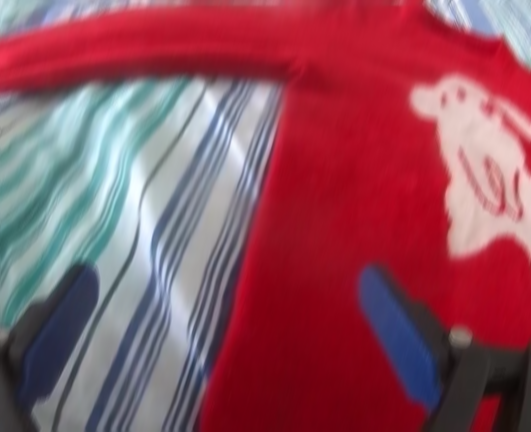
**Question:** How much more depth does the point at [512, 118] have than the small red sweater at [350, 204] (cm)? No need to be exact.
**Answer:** 8 cm

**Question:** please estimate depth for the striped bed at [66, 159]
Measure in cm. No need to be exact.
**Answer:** 16 cm

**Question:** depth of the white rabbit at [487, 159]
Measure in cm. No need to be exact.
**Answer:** 22 cm

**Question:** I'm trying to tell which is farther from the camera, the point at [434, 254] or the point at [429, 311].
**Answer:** the point at [434, 254]

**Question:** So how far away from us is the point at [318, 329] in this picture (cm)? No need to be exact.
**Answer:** 14 cm

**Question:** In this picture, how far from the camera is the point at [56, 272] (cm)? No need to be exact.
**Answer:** 13 cm

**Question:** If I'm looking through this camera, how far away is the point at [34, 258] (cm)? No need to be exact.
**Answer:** 13 cm

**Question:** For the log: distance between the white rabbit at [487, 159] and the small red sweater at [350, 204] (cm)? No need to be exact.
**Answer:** 14 cm

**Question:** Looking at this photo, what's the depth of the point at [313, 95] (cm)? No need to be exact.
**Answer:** 21 cm

